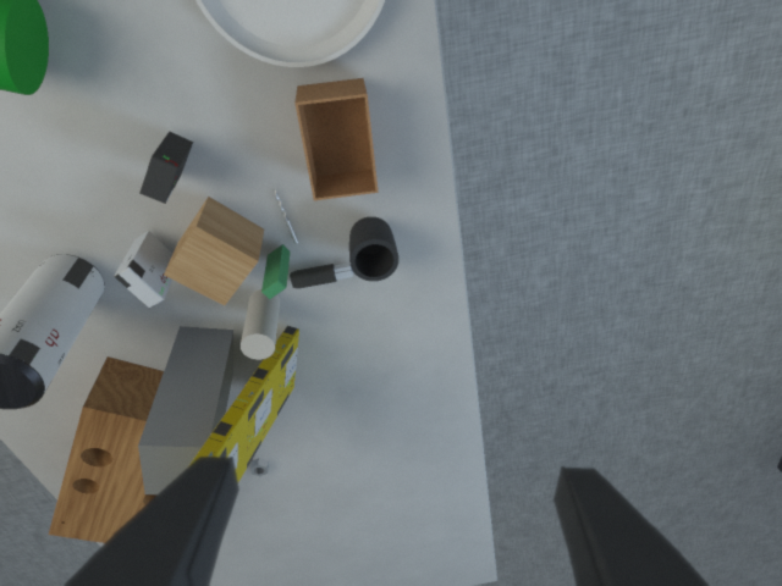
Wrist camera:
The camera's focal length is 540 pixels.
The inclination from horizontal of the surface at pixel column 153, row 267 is 90°.
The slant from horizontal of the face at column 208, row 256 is 0°.
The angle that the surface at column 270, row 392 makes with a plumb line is 20°.
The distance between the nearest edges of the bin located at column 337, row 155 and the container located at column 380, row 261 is 4cm.
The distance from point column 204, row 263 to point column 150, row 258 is 5cm.
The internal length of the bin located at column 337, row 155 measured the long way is 7cm.
